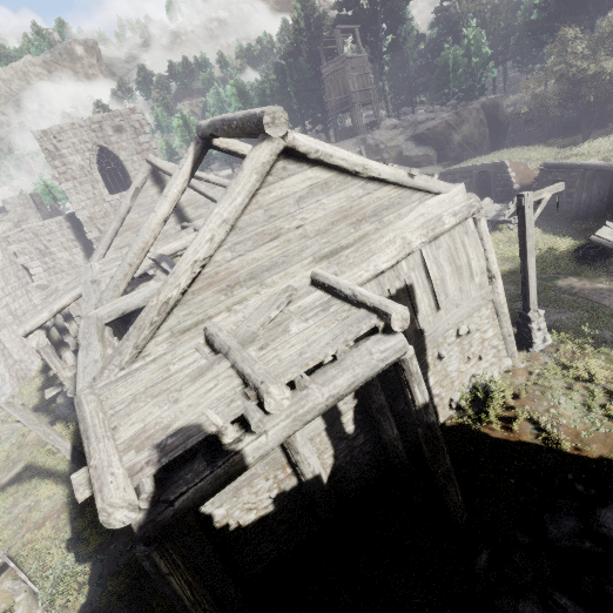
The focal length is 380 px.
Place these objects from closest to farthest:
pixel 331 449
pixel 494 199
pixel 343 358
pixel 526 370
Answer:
pixel 343 358
pixel 331 449
pixel 526 370
pixel 494 199

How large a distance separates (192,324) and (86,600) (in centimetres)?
905

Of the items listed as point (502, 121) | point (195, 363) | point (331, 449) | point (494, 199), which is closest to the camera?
point (195, 363)

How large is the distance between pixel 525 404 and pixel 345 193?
7.42 metres

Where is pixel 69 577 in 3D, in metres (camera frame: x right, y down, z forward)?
(-6.73, 7.77, 10.81)

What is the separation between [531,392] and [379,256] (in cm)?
607

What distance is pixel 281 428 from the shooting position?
515 centimetres

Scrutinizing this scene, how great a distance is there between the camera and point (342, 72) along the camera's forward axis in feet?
118

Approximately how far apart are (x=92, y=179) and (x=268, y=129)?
75.1ft

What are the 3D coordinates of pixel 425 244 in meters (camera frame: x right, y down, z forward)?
(2.80, -1.42, 8.69)

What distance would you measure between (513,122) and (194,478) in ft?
119

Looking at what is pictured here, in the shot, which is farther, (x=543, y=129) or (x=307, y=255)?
(x=543, y=129)

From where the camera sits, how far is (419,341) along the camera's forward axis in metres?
9.12

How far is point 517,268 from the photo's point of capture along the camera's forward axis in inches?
620

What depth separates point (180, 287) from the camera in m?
6.30

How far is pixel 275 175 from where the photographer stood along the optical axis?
669 centimetres

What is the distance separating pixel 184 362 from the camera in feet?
20.9

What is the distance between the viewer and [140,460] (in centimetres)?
486

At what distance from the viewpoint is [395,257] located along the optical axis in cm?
824

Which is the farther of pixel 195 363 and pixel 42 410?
pixel 42 410

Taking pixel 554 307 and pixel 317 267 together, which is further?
pixel 554 307

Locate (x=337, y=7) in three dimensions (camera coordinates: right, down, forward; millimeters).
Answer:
(3290, -29944, 39541)

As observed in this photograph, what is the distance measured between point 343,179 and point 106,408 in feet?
18.7
